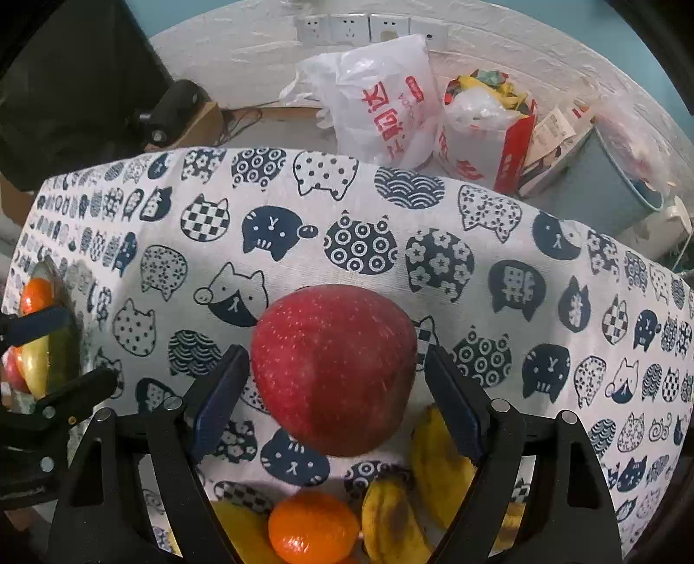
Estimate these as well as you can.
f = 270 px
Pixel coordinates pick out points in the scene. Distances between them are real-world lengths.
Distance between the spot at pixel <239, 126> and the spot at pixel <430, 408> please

35.8 inches

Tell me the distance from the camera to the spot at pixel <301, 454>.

5.1 inches

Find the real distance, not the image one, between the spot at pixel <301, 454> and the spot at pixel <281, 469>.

0.7 inches

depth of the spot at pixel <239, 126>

28.7 inches

